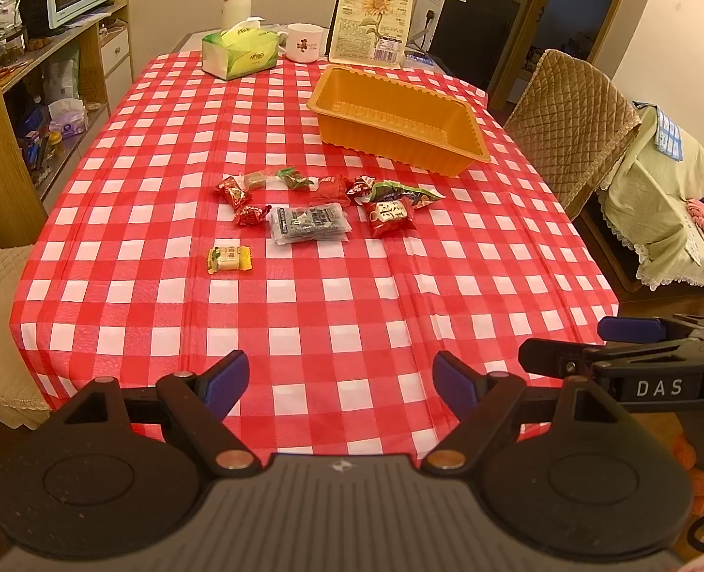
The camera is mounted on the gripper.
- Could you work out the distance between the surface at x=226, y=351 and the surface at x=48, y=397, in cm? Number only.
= 23.0
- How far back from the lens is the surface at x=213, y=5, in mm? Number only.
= 1055
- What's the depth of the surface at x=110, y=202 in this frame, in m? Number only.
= 0.366
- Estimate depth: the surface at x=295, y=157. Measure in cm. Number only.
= 48.2
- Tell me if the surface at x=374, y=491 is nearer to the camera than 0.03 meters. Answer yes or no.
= no
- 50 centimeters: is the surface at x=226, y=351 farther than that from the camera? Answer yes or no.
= no
